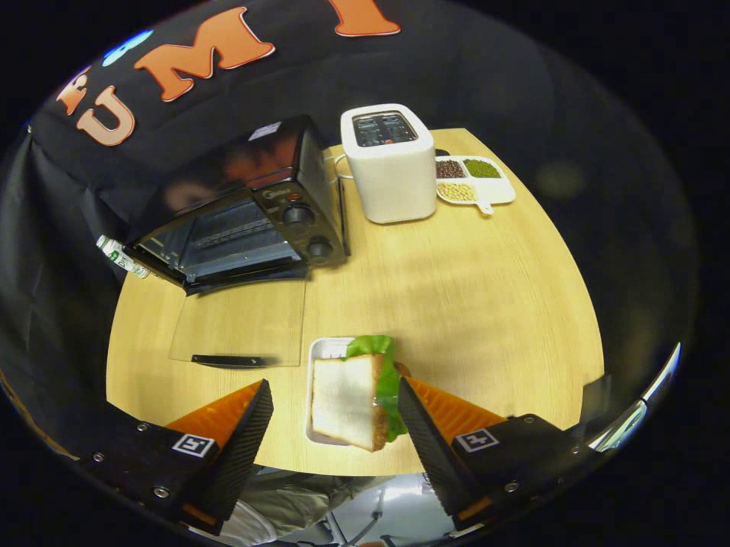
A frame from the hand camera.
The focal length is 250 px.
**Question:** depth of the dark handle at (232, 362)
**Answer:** 0.304 m

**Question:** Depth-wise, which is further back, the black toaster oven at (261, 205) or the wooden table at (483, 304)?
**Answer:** the wooden table

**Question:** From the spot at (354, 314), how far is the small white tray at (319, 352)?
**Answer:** 0.076 m

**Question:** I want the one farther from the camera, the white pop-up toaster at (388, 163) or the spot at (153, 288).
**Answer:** the spot at (153, 288)

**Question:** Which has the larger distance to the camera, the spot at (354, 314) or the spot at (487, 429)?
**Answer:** the spot at (354, 314)

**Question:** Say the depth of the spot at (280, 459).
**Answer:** 0.255 m

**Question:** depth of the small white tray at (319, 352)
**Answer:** 0.308 m

